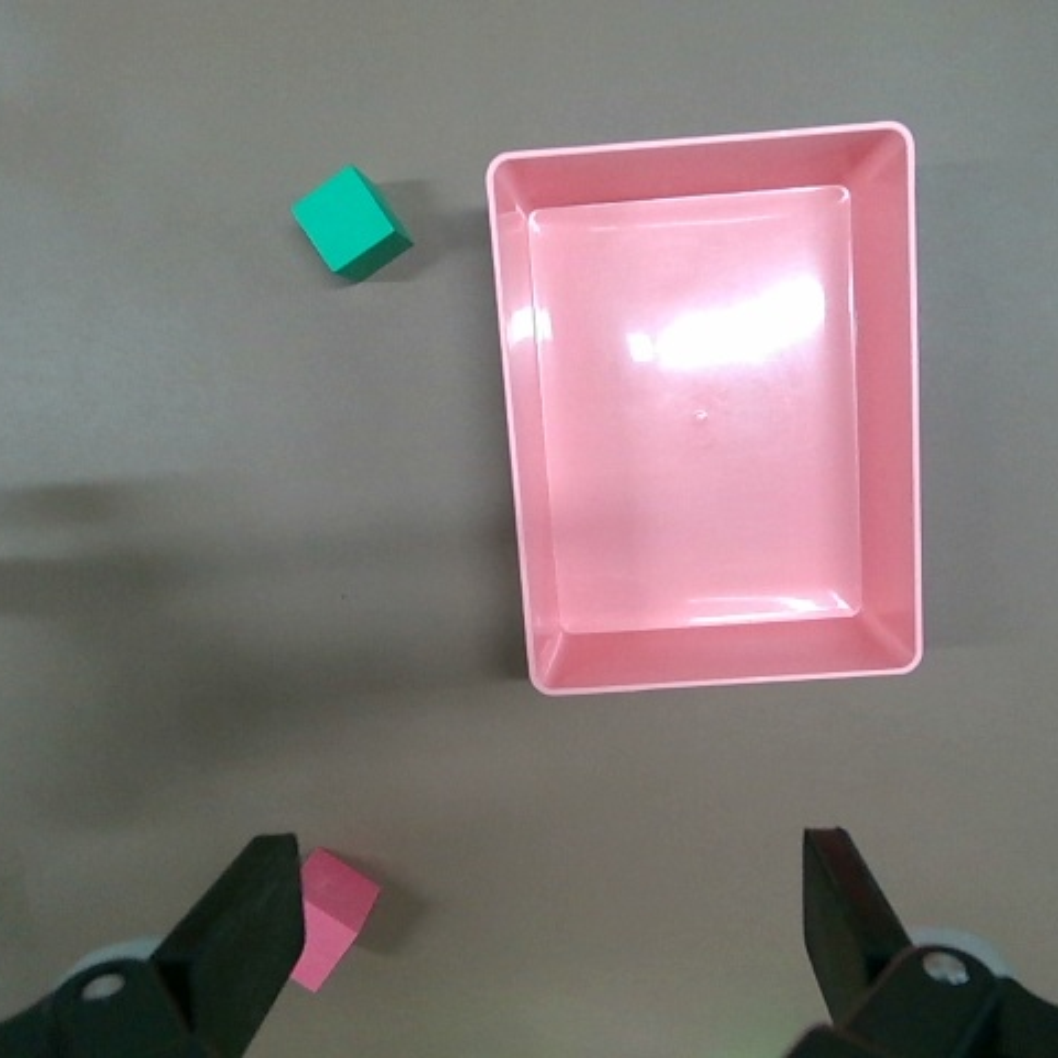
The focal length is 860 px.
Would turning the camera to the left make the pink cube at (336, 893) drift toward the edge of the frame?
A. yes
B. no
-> B
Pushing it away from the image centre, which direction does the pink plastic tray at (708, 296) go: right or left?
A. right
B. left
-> A
